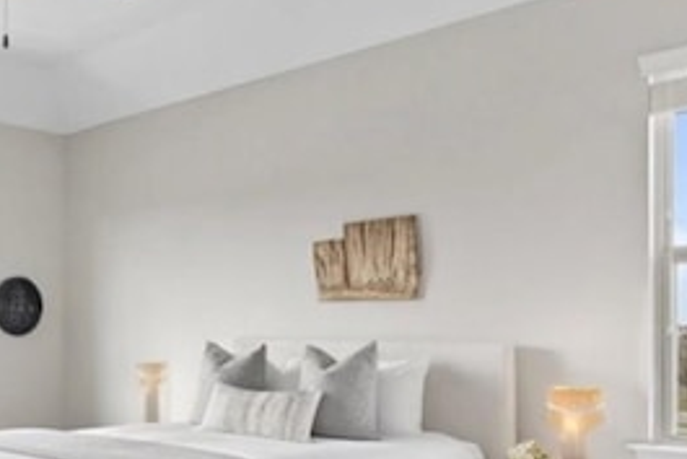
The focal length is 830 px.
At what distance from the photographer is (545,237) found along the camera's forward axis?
436 cm

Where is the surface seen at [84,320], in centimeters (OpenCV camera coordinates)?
(-209, 72, 646)

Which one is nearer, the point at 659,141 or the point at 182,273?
the point at 659,141

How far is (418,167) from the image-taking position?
482 cm

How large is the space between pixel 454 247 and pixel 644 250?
3.09ft

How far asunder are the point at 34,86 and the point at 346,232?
299 centimetres

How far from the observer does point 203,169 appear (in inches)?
229

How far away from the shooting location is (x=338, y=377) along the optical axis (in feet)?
13.5

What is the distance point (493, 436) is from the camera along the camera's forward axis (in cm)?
423

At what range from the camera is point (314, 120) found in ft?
17.3

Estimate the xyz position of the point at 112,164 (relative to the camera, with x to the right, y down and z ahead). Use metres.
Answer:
(-1.80, -0.50, 6.40)

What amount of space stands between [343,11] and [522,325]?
2.03 meters

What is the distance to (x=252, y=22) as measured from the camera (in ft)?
17.4

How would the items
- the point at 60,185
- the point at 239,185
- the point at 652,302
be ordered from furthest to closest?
the point at 60,185
the point at 239,185
the point at 652,302

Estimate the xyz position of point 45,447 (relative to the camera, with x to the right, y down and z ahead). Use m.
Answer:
(-1.19, 0.87, 3.12)

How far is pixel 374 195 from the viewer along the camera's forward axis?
195 inches

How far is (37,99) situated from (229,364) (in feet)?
10.4

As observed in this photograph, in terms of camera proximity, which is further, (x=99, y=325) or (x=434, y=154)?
(x=99, y=325)

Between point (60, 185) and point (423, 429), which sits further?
point (60, 185)

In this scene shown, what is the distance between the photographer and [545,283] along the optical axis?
4.33 meters

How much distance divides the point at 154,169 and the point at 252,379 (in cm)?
233

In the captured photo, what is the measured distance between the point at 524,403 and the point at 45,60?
14.1 feet

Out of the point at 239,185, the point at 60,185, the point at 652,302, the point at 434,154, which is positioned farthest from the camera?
the point at 60,185
